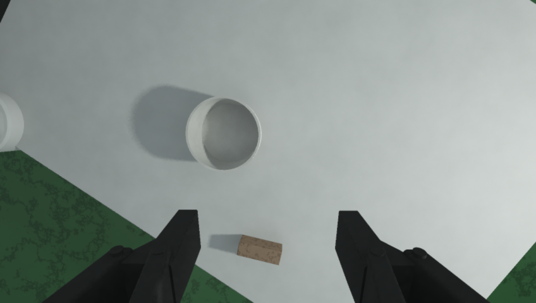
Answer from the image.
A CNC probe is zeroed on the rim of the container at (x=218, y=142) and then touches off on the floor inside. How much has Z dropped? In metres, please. Approx. 0.041 meters.
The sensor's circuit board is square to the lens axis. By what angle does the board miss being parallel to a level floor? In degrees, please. Approx. 7 deg.
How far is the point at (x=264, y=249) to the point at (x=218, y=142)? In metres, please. Approx. 0.156 meters.
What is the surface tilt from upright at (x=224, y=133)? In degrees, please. Approx. 90 deg.
